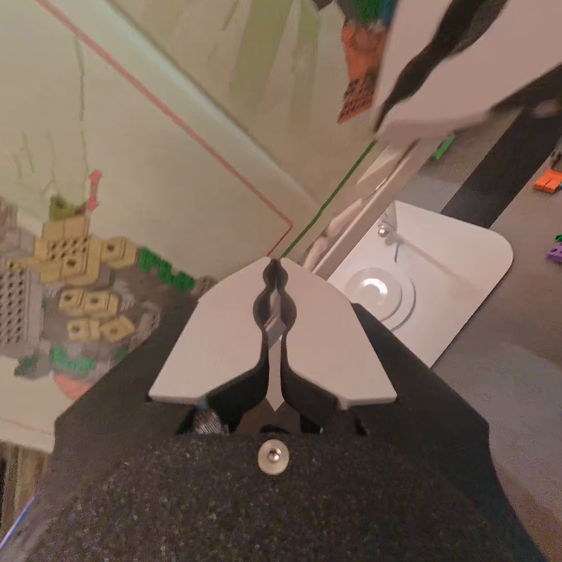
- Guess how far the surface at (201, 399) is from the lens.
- 6.2 centimeters
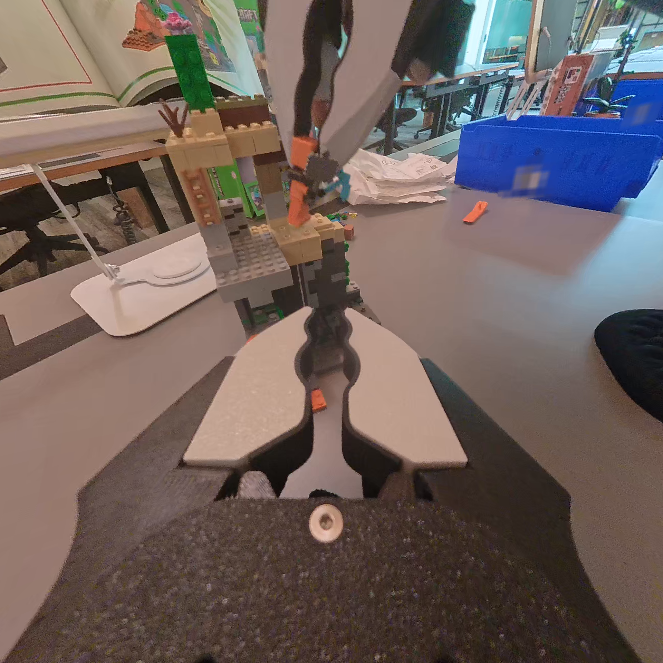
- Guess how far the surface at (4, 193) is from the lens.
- 119.4 centimeters
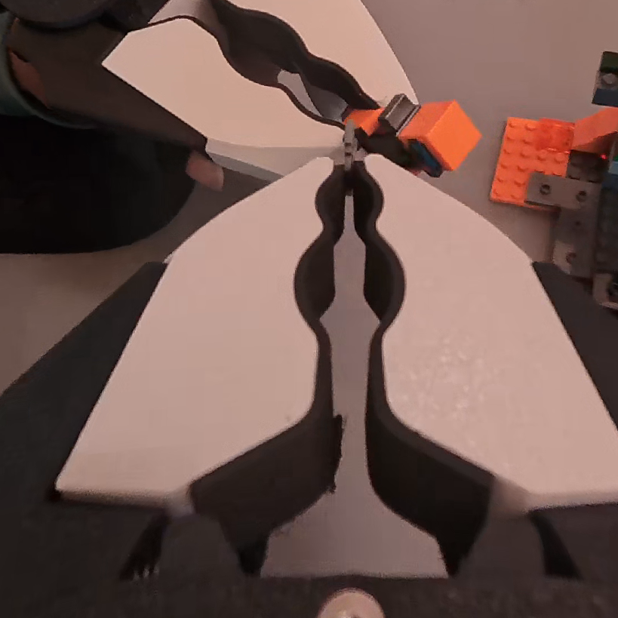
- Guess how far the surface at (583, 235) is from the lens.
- 26.1 centimeters
